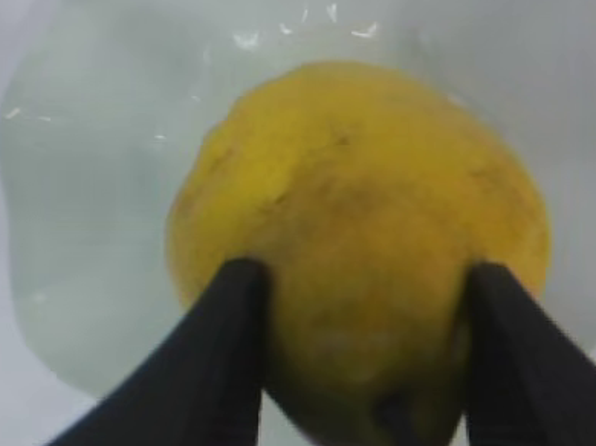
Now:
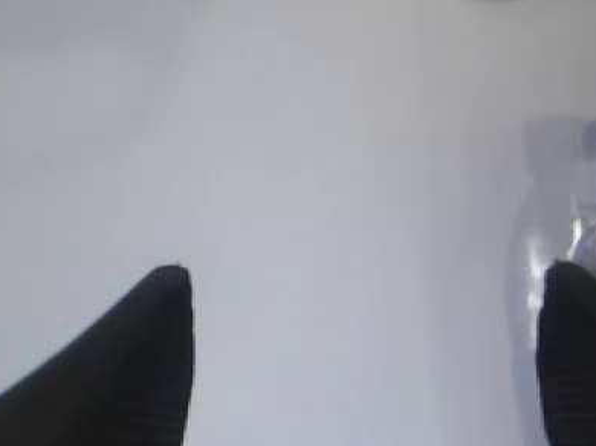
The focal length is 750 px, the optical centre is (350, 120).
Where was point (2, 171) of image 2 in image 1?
out of view
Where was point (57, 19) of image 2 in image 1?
out of view
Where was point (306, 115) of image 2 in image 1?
out of view
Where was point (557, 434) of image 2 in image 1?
on the gripper
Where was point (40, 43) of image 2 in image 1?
out of view
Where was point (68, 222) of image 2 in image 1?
out of view
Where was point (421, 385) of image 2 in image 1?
out of view
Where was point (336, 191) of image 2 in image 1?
out of view
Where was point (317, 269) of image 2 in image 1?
out of view
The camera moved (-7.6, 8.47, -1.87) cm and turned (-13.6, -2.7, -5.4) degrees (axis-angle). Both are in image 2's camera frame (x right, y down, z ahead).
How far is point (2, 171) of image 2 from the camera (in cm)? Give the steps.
Match in image 1: out of view, so can't triangulate
Estimated depth ~ 33.8 cm
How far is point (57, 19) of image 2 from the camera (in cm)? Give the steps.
Match in image 1: out of view, so can't triangulate
Estimated depth ~ 33.7 cm
